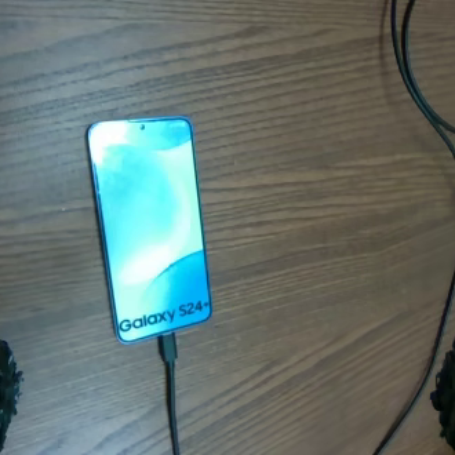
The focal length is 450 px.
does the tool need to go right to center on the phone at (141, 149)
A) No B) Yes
A
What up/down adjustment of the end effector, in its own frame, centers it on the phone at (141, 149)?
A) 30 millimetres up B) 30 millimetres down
B
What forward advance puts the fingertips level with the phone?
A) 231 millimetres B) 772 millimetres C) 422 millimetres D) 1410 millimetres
A
